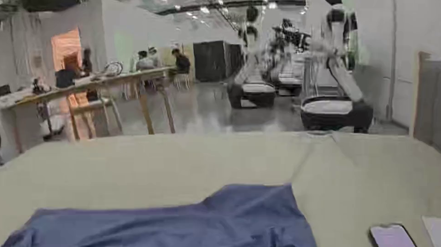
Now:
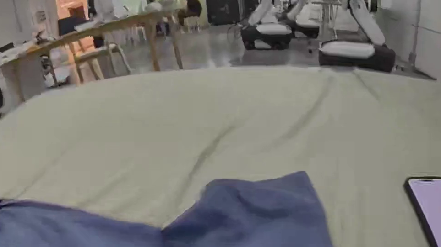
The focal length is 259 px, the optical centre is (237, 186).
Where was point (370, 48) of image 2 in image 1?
[348, 105]
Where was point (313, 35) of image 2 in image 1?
[296, 92]
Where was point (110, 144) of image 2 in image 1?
[125, 202]
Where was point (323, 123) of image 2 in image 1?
[303, 186]
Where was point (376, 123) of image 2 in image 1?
[347, 182]
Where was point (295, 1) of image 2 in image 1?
[278, 60]
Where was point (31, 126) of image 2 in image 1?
[41, 177]
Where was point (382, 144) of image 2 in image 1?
[351, 201]
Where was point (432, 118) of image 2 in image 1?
[396, 173]
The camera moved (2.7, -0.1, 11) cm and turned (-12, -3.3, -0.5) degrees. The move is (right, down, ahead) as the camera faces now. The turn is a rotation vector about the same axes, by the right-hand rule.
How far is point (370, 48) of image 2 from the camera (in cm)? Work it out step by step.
In image 1: (348, 105)
Lens distortion: too large to triangulate
Depth: about 185.6 cm
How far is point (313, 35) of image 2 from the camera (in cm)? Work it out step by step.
In image 1: (296, 92)
Lens distortion: too large to triangulate
Depth: about 395.2 cm
